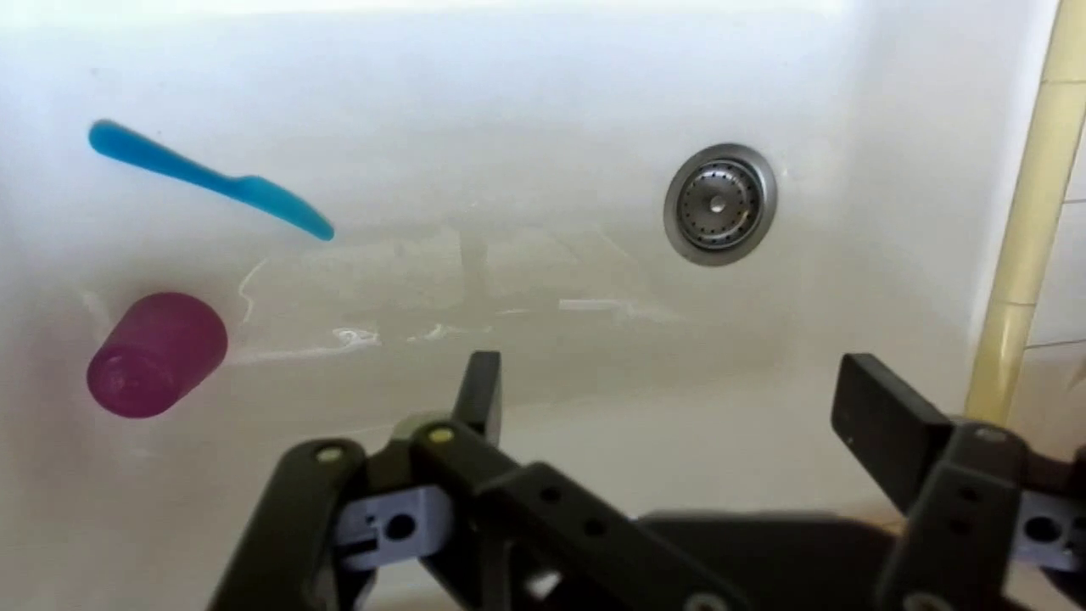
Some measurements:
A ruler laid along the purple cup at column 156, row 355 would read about 10.3cm.
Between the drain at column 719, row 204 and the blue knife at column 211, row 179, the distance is 42.5cm.
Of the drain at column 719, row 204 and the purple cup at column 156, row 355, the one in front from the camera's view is the purple cup.
